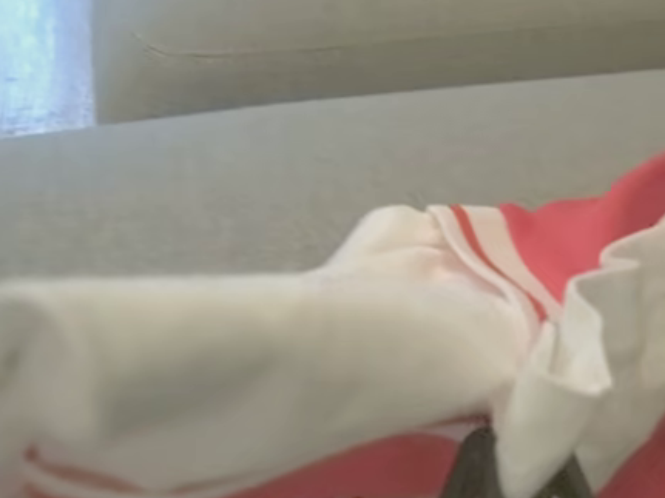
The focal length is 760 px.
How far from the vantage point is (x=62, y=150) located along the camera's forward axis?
1.232ft

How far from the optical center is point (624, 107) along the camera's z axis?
0.375m

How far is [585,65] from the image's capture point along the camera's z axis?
583 mm

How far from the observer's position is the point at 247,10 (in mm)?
576

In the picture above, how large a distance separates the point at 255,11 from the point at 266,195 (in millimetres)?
289

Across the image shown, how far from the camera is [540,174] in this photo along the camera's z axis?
316mm

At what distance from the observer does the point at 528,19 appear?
581mm

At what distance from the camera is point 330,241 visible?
29.0 centimetres

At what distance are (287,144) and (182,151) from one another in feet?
0.147

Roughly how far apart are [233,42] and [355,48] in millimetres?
80

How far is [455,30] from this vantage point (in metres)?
0.572

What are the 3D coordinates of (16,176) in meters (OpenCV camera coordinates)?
(-0.128, -0.027, 0.359)

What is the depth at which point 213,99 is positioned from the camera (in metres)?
0.555

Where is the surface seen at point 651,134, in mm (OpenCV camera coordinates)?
(147, -55, 344)

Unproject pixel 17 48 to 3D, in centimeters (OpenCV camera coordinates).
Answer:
(-49.9, -31.7, 144.3)
